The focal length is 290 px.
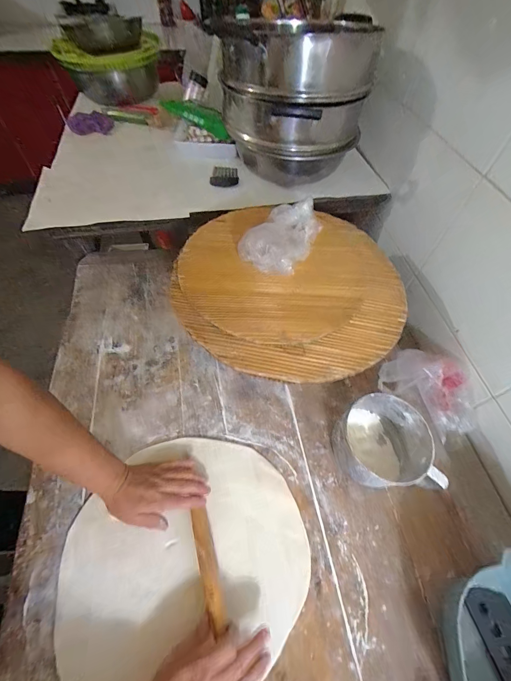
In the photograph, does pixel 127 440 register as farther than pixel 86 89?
No

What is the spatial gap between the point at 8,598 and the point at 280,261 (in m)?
0.664

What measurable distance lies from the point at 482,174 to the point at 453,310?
266mm

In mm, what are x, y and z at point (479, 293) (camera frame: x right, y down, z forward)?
(459, -96, 595)

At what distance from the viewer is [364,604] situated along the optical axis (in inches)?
17.09

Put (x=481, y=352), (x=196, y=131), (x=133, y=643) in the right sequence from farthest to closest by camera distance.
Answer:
(x=196, y=131) → (x=481, y=352) → (x=133, y=643)

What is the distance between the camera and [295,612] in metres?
0.414

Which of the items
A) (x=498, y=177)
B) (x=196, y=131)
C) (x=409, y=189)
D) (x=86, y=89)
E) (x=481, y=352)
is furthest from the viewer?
(x=86, y=89)

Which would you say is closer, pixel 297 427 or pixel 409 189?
pixel 297 427

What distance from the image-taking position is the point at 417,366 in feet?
1.991

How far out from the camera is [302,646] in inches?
15.83

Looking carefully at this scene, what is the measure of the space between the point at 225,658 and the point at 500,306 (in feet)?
2.311

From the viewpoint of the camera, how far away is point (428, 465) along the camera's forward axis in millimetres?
460

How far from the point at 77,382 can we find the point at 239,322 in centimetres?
37.0

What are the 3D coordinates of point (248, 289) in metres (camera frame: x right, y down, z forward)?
(-0.012, -0.093, 0.527)

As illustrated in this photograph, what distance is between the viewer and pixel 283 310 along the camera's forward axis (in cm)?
50.9

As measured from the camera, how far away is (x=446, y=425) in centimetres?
60.7

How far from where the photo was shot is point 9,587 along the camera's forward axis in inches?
16.71

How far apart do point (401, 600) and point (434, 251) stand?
66.9cm

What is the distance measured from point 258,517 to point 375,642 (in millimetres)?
224

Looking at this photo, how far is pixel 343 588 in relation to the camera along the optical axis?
1.440 ft

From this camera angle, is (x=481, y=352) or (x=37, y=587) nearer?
(x=37, y=587)

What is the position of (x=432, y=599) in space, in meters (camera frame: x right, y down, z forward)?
(0.267, 0.390, 0.439)
